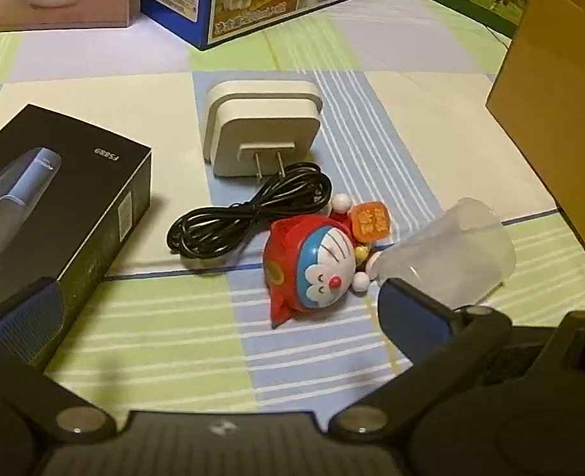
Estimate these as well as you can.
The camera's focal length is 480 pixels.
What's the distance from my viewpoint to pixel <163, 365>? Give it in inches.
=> 8.2 inches
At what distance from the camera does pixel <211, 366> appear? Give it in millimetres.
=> 213 millimetres
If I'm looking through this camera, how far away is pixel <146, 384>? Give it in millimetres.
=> 200 millimetres
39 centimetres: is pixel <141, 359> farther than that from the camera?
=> No
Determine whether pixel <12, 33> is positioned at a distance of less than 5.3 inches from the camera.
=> No
